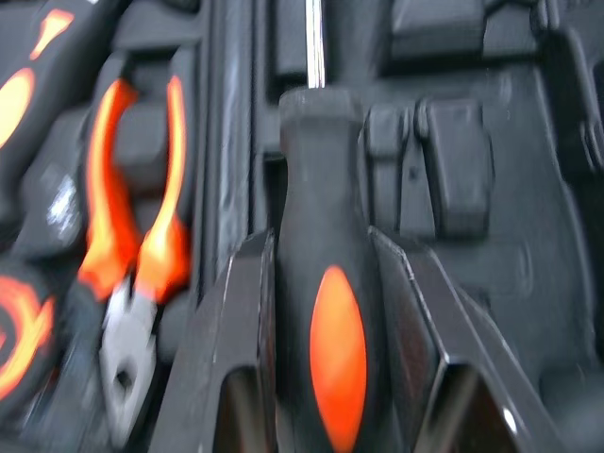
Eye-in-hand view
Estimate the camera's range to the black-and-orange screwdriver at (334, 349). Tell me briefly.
The black-and-orange screwdriver at (334, 349) sits about 2.8 inches away.
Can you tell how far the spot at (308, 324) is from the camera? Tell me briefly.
The camera is 2.9 inches from the spot at (308, 324).
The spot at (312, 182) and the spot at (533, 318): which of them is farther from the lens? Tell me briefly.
The spot at (533, 318) sits farther back.
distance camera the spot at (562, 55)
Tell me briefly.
Roughly 4.7 inches.
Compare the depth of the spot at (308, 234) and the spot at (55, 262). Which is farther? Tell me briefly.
The spot at (55, 262), by depth.
